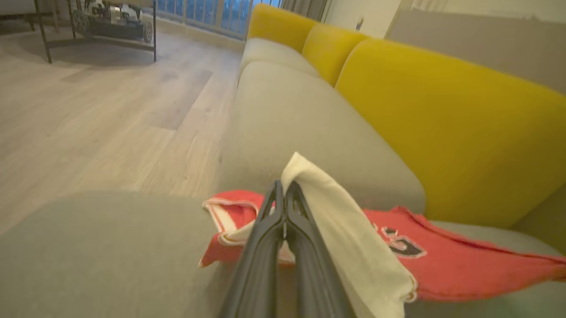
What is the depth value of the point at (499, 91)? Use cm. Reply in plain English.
The point at (499, 91) sits 53.4cm from the camera.
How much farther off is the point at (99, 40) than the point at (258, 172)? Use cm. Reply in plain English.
From the camera, the point at (99, 40) is more distant than the point at (258, 172) by 124.9cm.
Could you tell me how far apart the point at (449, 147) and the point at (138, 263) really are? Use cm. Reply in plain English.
Between the point at (449, 147) and the point at (138, 263), the distance is 76.5cm.
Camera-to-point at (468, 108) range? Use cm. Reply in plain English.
The depth at the point at (468, 108) is 58.9cm.
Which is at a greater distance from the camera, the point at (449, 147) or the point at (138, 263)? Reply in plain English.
When the point at (449, 147) and the point at (138, 263) are compared by camera distance, the farther is the point at (449, 147).
